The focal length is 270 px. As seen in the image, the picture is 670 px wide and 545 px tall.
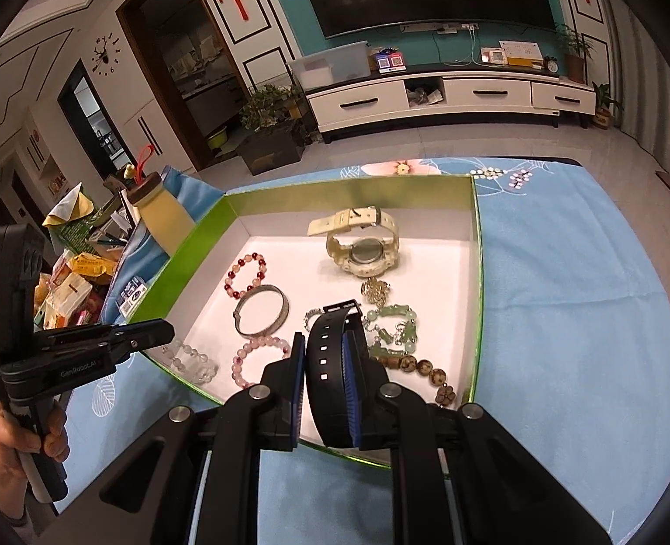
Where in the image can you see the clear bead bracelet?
(194, 362)

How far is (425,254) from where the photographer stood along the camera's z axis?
238 millimetres

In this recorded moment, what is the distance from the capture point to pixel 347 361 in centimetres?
10.0

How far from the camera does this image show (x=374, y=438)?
0.214ft

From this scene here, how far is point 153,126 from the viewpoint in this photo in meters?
1.896

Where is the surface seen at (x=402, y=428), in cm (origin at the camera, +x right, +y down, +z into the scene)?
(1.8, 4.1, 6.1)

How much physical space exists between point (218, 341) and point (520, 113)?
1.960 m

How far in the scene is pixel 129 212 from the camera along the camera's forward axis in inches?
14.32

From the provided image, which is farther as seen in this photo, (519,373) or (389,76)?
(389,76)

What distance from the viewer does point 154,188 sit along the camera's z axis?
0.306 metres

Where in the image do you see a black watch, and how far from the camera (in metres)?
(329, 336), 0.119 metres

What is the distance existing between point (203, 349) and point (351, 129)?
1694 millimetres

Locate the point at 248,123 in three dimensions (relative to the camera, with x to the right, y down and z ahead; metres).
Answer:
(-0.615, -1.075, 1.647)

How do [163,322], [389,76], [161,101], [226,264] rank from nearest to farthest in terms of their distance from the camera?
[163,322] < [226,264] < [389,76] < [161,101]

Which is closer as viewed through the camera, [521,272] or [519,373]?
[519,373]

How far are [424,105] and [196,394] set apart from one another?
5.737ft

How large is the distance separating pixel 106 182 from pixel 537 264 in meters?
0.681

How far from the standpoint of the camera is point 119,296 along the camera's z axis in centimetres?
31.7

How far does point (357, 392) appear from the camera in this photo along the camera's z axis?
0.080 metres
